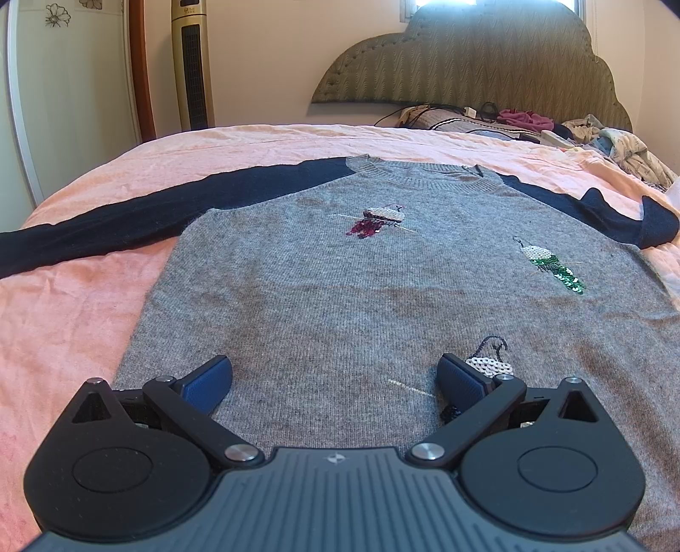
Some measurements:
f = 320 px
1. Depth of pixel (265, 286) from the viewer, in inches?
roughly 7.3 in
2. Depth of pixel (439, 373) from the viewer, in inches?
roughly 5.2 in
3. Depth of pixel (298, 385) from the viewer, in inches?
roughly 5.3 in
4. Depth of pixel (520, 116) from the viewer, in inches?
roughly 43.4 in
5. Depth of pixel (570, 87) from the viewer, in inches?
roughly 42.3 in
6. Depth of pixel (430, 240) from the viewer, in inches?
roughly 9.1 in
